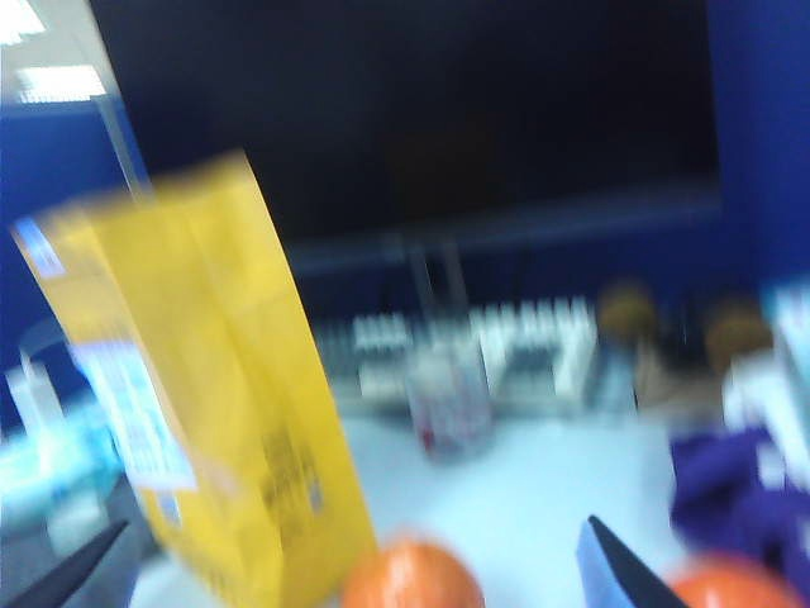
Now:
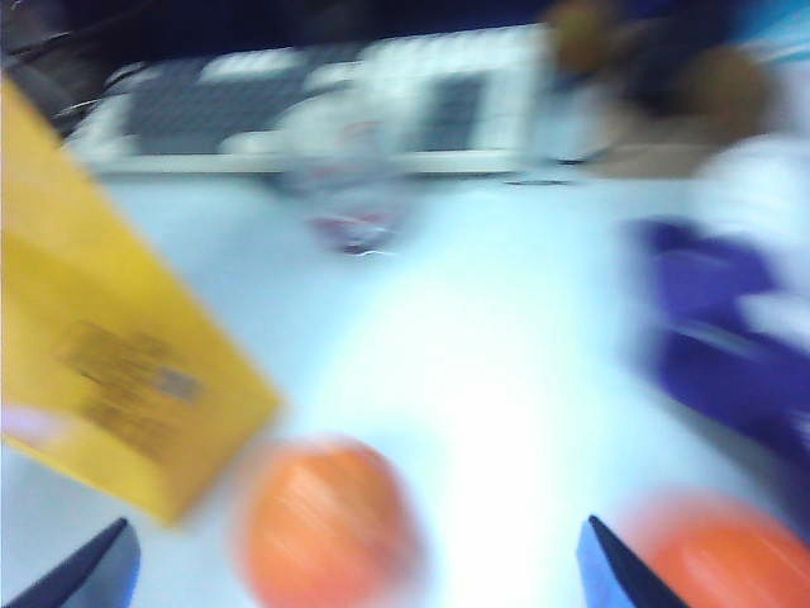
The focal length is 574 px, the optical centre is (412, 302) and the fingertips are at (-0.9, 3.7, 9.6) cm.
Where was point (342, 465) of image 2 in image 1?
[428, 551]
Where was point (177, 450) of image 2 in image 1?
[298, 548]
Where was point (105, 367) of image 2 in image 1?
[281, 458]
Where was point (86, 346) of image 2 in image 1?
[276, 438]
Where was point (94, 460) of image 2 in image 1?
[250, 530]
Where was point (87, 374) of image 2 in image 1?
[270, 458]
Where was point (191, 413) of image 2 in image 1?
[315, 522]
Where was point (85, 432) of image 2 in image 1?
[253, 503]
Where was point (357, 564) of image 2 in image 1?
out of view
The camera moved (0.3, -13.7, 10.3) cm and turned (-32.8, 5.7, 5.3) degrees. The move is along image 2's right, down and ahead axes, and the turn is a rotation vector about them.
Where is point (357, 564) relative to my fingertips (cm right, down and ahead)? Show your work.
Match in image 1: out of view, so can't triangulate
Estimated depth ~ 22.3 cm
Right of the camera = (x - centre x) * depth / focal length = (357 - 412) * 22.3 / 574 = -2.1 cm
Down from the camera = (y - centre y) * depth / focal length = (564 - 302) * 22.3 / 574 = 10.2 cm
From the fingertips = (right, down, depth) - fingertips = (-2.1, 10.2, 22.3) - (-0.9, 3.7, 9.6) = (-1.2, 6.5, 12.7) cm
Between the fingers? no
